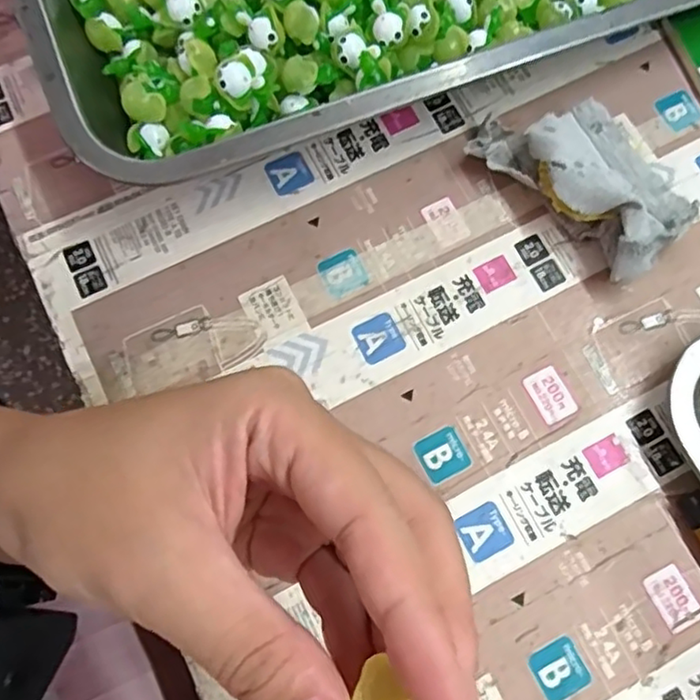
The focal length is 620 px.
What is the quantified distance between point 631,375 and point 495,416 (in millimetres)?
65

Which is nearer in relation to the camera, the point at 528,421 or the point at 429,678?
the point at 429,678

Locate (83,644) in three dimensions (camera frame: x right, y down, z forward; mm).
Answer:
(-119, 133, 289)

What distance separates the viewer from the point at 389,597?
121 mm

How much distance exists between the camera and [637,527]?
252 millimetres

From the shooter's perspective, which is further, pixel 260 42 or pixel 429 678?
pixel 260 42

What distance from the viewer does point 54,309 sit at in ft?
0.980

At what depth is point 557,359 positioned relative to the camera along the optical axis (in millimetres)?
274

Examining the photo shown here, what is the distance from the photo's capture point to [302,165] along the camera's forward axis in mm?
313

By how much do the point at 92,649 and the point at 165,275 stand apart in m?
0.173

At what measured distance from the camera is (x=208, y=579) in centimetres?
13.8

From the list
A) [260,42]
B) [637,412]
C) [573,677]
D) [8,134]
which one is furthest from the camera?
[8,134]

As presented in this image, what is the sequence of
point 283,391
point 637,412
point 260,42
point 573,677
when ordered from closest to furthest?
point 283,391, point 573,677, point 637,412, point 260,42

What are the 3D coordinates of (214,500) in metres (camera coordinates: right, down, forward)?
(-0.031, 0.034, 0.145)

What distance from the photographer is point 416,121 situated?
0.314 metres

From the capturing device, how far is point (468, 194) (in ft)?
0.991

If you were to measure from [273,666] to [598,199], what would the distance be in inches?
8.61

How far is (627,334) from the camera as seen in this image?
0.906ft

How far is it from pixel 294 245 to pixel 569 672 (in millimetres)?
218

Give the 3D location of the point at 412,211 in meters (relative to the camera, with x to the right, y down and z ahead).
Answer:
(0.030, -0.066, 0.299)

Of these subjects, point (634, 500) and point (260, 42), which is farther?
point (260, 42)

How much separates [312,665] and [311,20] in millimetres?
269

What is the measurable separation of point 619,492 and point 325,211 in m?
0.185
